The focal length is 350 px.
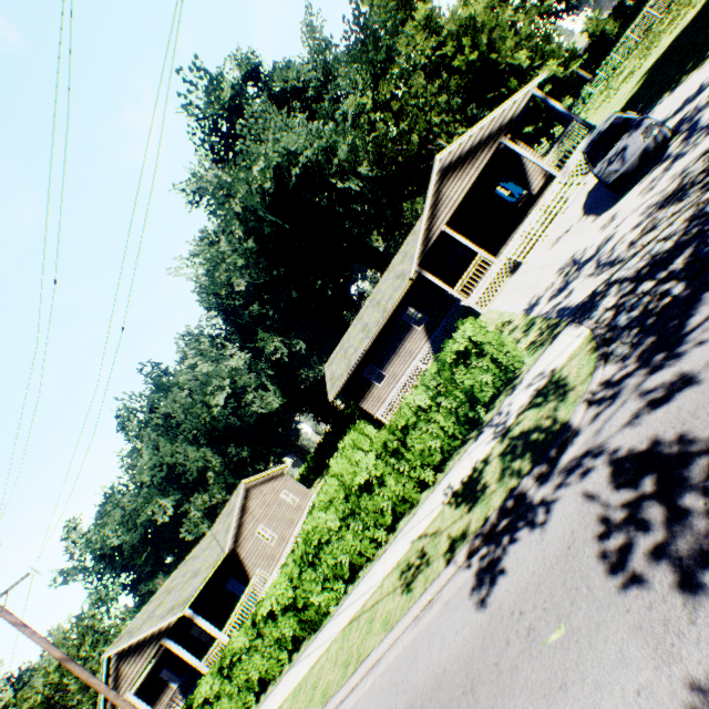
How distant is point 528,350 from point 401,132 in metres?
32.2

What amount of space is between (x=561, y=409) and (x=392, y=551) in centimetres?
636

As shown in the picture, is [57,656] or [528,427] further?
[57,656]

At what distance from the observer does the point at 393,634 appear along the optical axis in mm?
7418

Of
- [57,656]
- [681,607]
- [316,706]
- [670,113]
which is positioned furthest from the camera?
[670,113]

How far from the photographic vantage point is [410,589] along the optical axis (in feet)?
25.9

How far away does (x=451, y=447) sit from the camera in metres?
10.7

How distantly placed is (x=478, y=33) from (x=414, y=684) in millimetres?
50913

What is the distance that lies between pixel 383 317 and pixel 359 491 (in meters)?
14.8

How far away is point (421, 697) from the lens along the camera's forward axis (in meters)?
5.70

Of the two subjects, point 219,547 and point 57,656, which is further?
point 219,547

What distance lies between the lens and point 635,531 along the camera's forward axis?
4.19 m

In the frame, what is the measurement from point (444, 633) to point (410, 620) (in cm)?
138

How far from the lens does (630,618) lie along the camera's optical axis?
3.66 metres

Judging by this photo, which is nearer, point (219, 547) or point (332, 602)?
point (332, 602)

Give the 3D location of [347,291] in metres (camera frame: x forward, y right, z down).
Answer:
(44.00, -0.89, -7.77)

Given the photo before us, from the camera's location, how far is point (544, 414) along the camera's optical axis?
733cm

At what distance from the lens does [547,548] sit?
17.2ft

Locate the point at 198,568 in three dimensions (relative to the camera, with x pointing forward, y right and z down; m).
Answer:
(22.53, -9.89, 13.62)

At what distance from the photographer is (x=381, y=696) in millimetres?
6676

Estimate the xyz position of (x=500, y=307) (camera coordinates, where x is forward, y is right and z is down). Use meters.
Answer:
(16.84, 6.92, -2.24)

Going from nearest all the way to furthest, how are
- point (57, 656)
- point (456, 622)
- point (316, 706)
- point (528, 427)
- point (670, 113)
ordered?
point (456, 622)
point (528, 427)
point (316, 706)
point (57, 656)
point (670, 113)

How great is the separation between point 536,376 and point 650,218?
4.68 meters
